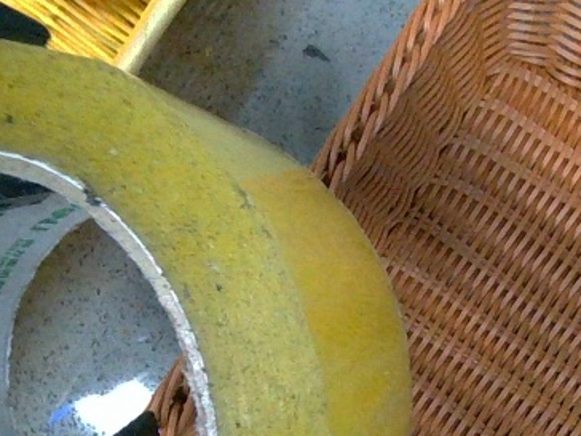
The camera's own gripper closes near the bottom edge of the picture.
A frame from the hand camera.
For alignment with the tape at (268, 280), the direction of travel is left.
